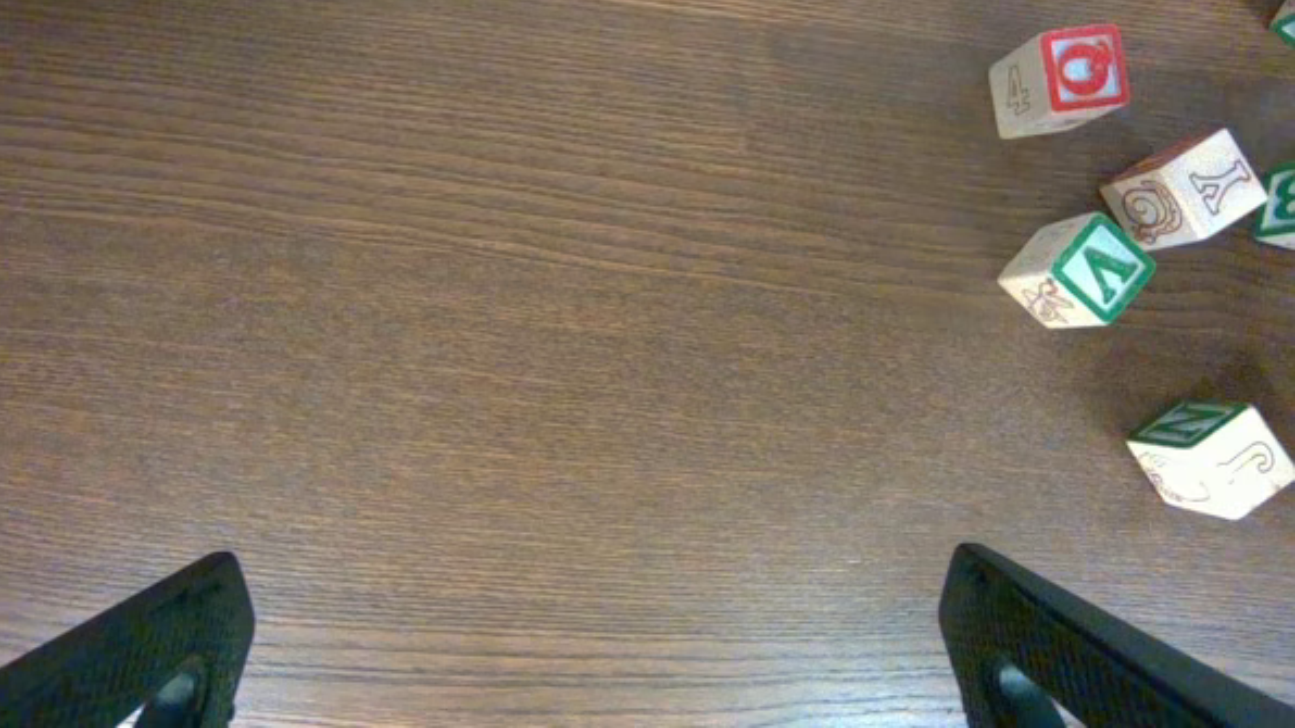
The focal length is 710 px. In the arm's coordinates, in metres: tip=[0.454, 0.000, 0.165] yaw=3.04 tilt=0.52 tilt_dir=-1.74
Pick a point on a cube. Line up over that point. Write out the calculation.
Cube: pixel (1211, 455)
Going straight down, the gripper lands at: (580, 457)
Error right in the image ≈ 0.223 m
Error up in the image ≈ 0.006 m
Image right, in the arm's axes = (cos(yaw), sin(yaw)) = (cos(3.04), sin(3.04)) = (-0.995, 0.101)
Image up, in the arm's axes = (-sin(yaw), cos(yaw)) = (-0.101, -0.995)
Move = error right · image right + error up · image up = 0.223 · (-0.995, 0.101) + 0.006 · (-0.101, -0.995) = (-0.222, 0.017) m
Goal = tip + move = (0.454, 0.000) + (-0.222, 0.017) = (0.232, 0.017) m
Length of the move = √((-0.222)² + 0.017²) = 0.223 m
Lined up before the move (within 0.02 m)? 0.223 ≥ 0.02, so no
